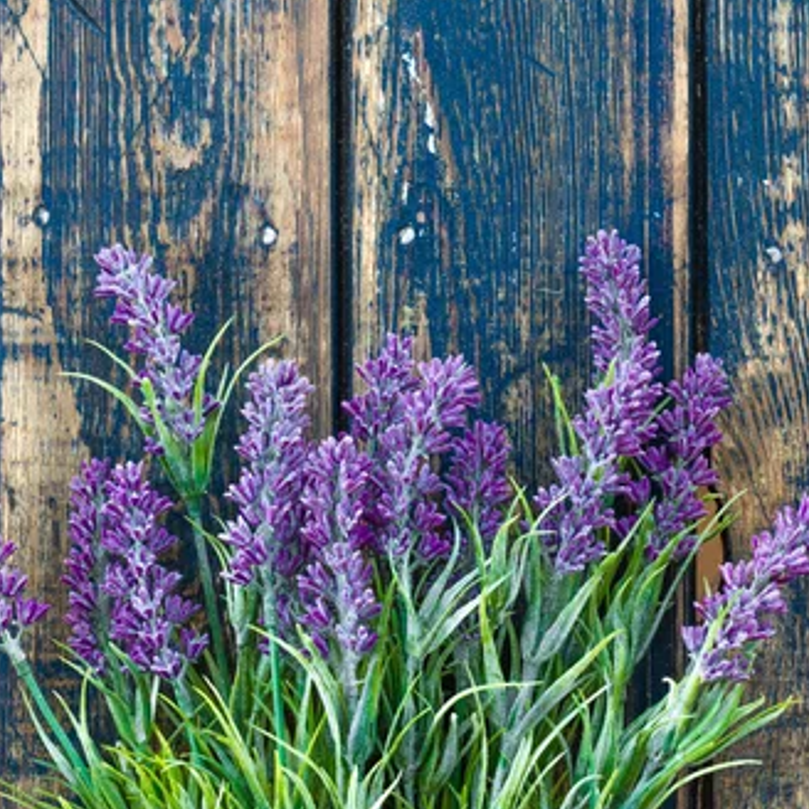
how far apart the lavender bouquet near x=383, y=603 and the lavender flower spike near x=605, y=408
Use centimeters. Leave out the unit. 8.5
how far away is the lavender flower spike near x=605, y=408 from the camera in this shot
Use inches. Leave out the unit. 27.8
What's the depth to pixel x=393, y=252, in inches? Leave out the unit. 30.9
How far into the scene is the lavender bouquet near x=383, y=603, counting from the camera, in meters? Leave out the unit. 0.712
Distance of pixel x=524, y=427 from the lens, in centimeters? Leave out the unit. 78.2
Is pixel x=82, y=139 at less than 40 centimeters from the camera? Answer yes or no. no
